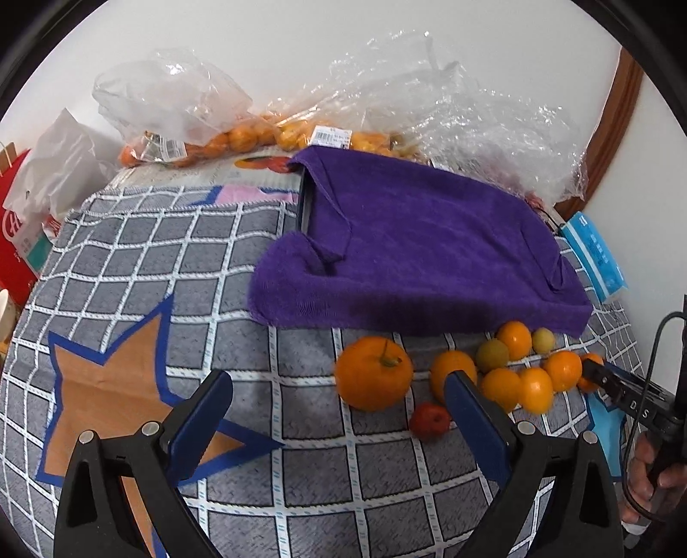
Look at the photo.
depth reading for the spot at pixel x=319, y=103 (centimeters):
28.7
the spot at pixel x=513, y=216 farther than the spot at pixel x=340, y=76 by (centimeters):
5.0
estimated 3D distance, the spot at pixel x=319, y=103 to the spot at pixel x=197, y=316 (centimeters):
31.3
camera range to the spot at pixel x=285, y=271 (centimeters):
14.8
